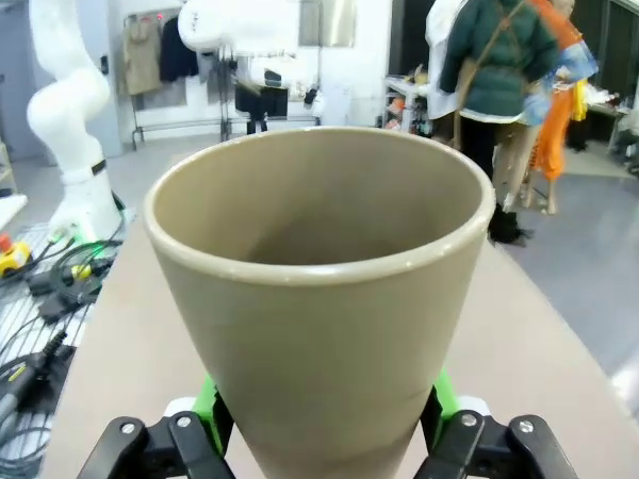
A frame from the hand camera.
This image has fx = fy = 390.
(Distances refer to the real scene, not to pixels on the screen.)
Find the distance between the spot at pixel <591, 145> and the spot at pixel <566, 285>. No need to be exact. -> 3.9 m
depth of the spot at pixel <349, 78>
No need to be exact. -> 3.8 m
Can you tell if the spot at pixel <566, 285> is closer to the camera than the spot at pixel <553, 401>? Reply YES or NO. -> NO
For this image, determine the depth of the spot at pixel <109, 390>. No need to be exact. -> 0.3 m
